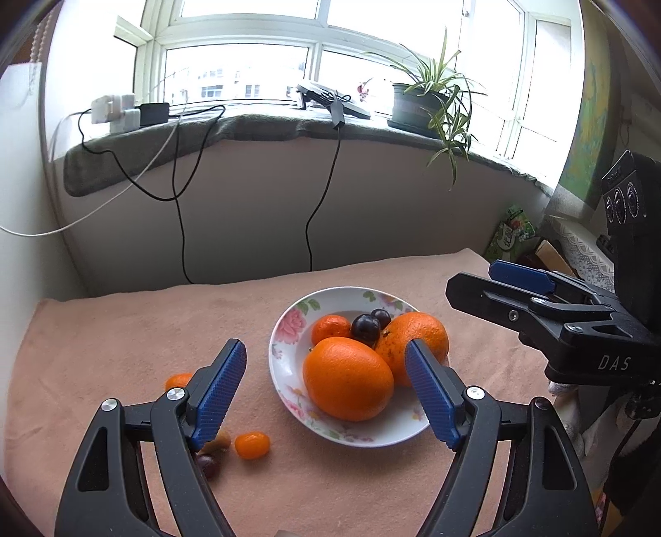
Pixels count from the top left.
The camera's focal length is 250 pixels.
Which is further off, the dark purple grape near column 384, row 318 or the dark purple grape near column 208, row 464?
dark purple grape near column 384, row 318
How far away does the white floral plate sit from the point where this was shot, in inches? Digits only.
7.4
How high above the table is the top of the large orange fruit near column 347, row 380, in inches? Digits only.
2.6
